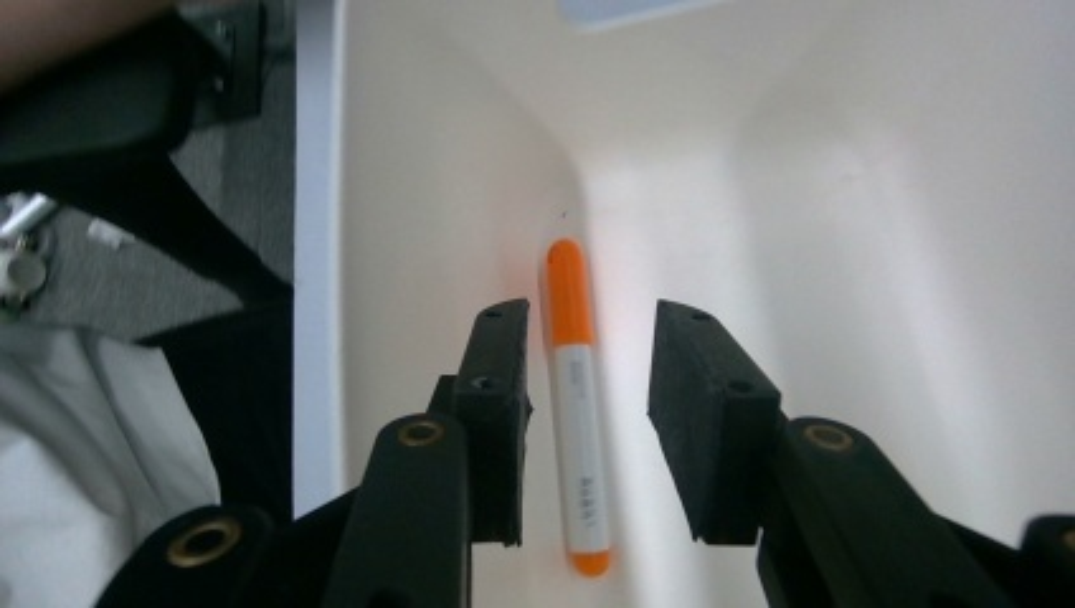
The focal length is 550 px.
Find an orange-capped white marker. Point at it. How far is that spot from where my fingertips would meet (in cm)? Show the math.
Where the fingertips would meet: at (580, 336), depth ≈ 11.2 cm
Orange-capped white marker: at (576, 419), depth ≈ 21.8 cm
Forward = object depth − fingertip depth = 21.8 − 11.2 = 10.6 cm
Right of the fingertips ≈ 0.7 cm
Down from the fingertips ≈ 3.9 cm
Distance = √(forward² + right² + down²) = √(10.6² + 0.7² + 3.9²) = 11.3 cm
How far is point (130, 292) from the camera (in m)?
1.138
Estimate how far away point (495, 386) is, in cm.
7.6
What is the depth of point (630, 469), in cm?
22.4
